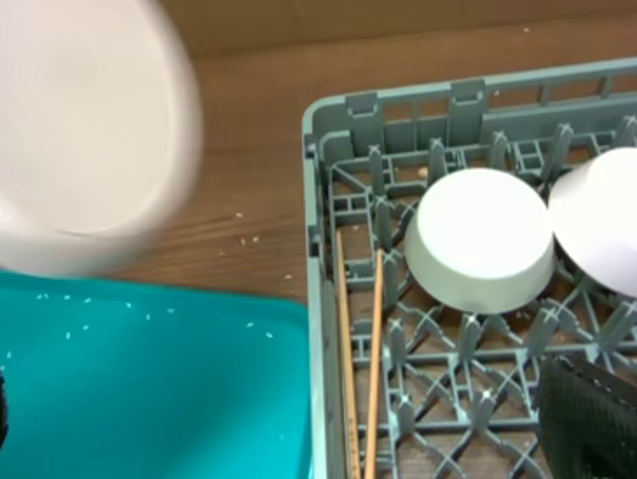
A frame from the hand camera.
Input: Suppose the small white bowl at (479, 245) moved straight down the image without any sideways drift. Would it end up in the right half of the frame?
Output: Yes.
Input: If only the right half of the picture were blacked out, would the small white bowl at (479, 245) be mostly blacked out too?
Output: Yes.
